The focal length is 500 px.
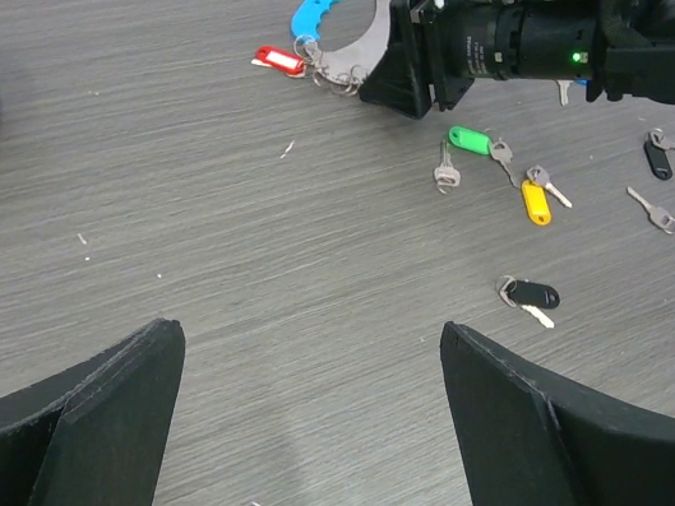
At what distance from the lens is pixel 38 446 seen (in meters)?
0.069

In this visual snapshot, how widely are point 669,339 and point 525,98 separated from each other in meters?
0.271

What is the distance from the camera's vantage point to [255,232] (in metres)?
0.407

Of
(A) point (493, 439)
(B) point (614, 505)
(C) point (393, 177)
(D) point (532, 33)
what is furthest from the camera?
(C) point (393, 177)

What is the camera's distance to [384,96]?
45.0cm

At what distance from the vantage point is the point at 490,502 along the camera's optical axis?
0.107 m

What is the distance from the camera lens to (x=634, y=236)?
0.479m

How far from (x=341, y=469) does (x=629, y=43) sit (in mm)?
324

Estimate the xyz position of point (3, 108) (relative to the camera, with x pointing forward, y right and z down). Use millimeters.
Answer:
(413, -282, -122)

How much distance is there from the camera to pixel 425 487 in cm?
34.7

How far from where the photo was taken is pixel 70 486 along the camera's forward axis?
0.078 metres

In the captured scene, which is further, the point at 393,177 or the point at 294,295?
the point at 393,177

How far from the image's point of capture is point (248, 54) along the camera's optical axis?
1.603 ft

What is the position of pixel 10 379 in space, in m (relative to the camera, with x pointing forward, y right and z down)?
(0.326, -0.221, 0.085)

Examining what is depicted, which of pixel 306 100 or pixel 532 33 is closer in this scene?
pixel 532 33

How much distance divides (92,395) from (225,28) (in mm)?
484

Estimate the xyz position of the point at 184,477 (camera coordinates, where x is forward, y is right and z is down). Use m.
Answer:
(0.321, -0.101, 0.148)

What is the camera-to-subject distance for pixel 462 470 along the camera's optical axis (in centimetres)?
35.7

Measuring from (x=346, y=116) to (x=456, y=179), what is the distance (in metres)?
0.118

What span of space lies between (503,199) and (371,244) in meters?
0.139

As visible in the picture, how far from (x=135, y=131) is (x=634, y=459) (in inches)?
17.42

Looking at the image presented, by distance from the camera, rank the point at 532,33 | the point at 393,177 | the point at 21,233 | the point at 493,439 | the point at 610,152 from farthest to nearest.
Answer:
the point at 610,152
the point at 393,177
the point at 21,233
the point at 532,33
the point at 493,439
